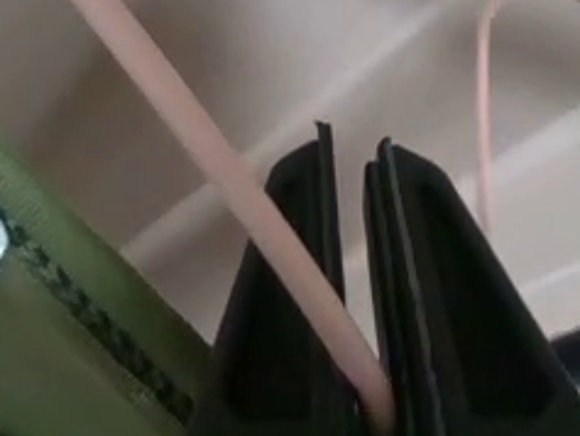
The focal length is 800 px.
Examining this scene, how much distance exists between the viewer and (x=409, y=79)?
0.560 metres

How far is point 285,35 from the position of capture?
525 mm

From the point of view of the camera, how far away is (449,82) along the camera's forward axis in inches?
22.08

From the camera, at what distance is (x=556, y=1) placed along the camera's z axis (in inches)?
19.12

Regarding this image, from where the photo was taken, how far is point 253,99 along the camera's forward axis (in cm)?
58.6

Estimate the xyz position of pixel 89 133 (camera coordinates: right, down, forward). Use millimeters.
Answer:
(-159, -67, 638)

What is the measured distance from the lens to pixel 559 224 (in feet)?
2.398

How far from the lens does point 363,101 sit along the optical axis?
58.1cm

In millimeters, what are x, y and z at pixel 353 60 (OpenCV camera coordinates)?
(44, -107, 544)

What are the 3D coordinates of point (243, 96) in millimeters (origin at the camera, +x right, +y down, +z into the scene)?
(-33, -89, 587)

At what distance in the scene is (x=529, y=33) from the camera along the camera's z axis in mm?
512

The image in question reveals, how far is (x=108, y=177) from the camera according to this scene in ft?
2.263
